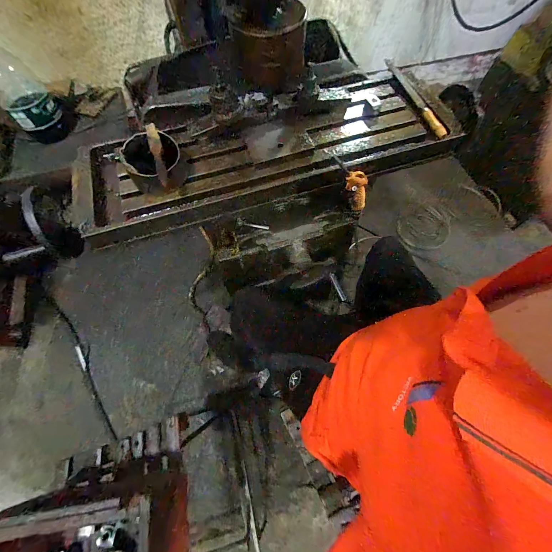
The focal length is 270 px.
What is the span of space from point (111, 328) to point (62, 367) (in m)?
0.309

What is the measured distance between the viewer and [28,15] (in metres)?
1.198

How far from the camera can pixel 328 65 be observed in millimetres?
628

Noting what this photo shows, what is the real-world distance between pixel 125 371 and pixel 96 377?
0.378ft

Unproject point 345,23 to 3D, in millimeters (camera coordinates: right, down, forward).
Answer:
(418, -1521, 1642)

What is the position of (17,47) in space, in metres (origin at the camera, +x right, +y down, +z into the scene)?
(-1.225, -1.080, 1.290)

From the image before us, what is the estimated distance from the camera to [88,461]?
1178 mm

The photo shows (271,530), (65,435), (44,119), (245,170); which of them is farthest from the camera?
(65,435)

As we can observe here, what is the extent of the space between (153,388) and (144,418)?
0.121m

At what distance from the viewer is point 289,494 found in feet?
3.472

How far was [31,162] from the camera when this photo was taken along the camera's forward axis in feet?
3.971

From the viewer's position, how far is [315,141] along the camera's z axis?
575 millimetres

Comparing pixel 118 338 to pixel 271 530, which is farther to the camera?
pixel 118 338

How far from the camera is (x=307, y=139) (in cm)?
56.7

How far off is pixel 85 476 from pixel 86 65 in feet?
6.014

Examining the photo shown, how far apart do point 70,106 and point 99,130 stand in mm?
127

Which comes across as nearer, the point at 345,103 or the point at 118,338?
the point at 345,103

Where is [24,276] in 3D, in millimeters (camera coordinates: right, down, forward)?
(-1182, 4, 1278)

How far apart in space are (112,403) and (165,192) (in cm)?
105.9

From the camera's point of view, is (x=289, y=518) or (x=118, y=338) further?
(x=118, y=338)

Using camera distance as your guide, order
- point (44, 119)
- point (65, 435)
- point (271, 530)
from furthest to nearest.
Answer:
1. point (65, 435)
2. point (44, 119)
3. point (271, 530)

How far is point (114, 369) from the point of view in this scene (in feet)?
4.019

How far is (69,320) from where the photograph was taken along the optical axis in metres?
1.364
